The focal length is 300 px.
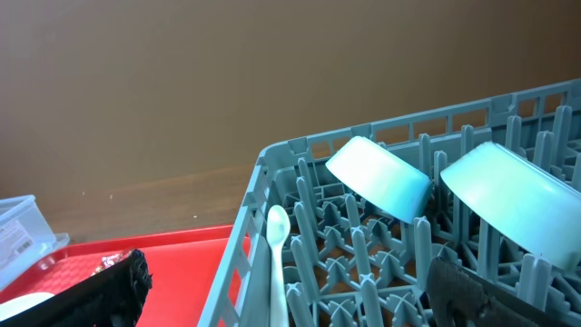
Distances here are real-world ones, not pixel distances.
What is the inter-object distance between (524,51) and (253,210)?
0.52 meters

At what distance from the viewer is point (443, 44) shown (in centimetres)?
50.3

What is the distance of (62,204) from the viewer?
0.75 m

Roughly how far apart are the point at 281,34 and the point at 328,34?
84mm

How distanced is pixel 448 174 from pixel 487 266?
0.09 m

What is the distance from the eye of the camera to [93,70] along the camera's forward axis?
62.1 cm

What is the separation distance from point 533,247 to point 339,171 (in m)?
0.16

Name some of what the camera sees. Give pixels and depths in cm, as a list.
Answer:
- rack (364, 245): 26.1 cm

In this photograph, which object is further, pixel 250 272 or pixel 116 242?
pixel 116 242

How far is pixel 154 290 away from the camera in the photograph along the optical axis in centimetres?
37.9

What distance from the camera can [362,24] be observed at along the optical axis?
50.8 cm

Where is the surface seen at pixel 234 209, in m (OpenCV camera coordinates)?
(-0.093, 0.082, 0.514)

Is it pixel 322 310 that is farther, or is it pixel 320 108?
pixel 320 108

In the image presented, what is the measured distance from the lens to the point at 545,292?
0.20 meters

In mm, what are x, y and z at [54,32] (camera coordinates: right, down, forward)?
(-478, -267, 598)

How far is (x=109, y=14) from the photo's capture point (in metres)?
0.57

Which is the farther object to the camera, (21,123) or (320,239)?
(21,123)

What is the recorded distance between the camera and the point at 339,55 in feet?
1.76
